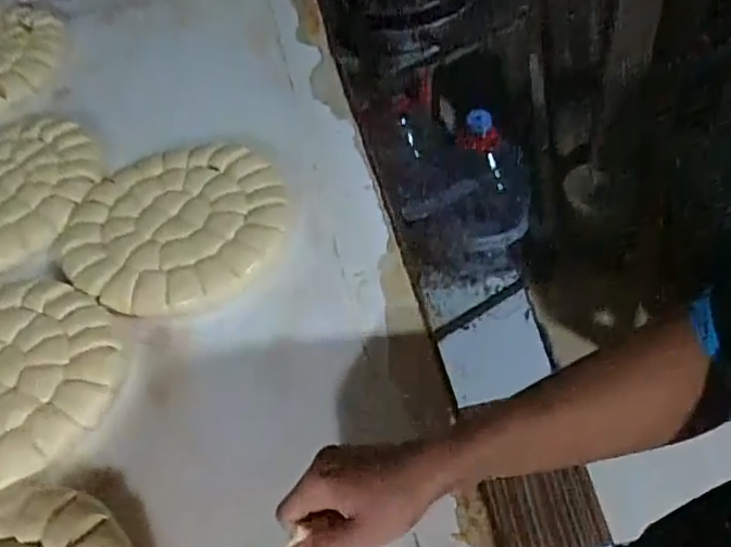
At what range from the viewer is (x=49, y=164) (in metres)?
0.944

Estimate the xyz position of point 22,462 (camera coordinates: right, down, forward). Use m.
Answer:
(-0.315, 0.177, 0.649)

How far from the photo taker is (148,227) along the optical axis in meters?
0.823

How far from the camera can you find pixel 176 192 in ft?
2.777

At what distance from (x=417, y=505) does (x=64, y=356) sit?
16.43 inches

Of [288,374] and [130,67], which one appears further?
[130,67]

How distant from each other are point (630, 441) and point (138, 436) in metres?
0.433

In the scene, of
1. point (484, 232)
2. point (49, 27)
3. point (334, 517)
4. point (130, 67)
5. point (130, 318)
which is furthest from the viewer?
point (484, 232)

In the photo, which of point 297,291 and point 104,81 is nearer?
point 297,291

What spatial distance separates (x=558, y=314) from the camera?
1703 mm

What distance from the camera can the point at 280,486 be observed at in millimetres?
626

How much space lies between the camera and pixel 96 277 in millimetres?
794

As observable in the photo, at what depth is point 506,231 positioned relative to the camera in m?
1.767

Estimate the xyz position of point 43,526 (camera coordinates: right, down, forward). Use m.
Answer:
(-0.274, 0.218, 0.595)

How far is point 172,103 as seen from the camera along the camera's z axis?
5.178 feet

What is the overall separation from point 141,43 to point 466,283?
100.3 cm

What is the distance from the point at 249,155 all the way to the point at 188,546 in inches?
19.06

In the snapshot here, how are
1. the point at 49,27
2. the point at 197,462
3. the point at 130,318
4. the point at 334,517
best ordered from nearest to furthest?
the point at 334,517 → the point at 197,462 → the point at 130,318 → the point at 49,27

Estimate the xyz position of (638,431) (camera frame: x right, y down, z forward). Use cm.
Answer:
(19.6, 11.3, 47.1)

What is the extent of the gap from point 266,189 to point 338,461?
1.388 feet

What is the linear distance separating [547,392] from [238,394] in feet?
0.997

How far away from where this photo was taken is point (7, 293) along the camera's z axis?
0.786m

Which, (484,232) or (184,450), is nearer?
(184,450)
